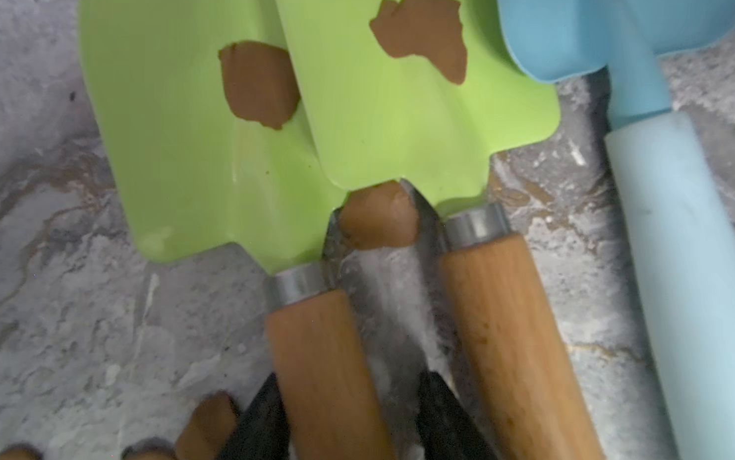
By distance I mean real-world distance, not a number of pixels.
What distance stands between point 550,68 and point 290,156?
0.249 feet

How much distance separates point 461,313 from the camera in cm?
8.2

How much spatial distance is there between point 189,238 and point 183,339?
32mm

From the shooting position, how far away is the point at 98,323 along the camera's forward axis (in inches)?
3.89

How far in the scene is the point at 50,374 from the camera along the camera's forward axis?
3.92 inches

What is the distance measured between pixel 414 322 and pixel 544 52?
3.15 inches

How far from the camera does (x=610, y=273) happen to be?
100mm

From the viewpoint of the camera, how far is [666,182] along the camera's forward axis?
82mm

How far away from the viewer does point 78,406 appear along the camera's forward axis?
100 mm

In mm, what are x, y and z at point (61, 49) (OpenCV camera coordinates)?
(-91, -50, 92)

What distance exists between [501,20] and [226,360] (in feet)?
0.381

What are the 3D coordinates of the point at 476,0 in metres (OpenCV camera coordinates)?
(0.031, -0.061, 0.091)

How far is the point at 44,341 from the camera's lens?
99 mm

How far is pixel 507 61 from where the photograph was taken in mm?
92

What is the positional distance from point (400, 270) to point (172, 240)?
2.44 inches

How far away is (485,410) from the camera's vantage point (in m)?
0.084

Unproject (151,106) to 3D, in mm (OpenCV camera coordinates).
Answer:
(-56, -30, 83)

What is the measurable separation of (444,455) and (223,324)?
0.219 ft
